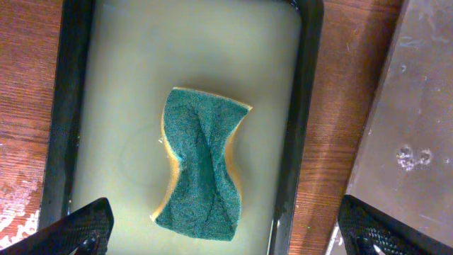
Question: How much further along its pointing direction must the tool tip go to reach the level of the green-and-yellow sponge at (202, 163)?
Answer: about 0.078 m

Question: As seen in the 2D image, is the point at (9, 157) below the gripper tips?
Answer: no

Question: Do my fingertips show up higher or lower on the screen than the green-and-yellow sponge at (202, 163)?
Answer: lower

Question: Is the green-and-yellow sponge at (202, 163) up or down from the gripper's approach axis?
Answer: down

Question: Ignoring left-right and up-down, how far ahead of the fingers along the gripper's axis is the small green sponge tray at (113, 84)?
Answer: about 0.124 m

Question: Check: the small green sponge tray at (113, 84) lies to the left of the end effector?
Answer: yes

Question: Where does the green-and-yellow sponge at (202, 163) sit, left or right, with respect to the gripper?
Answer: left

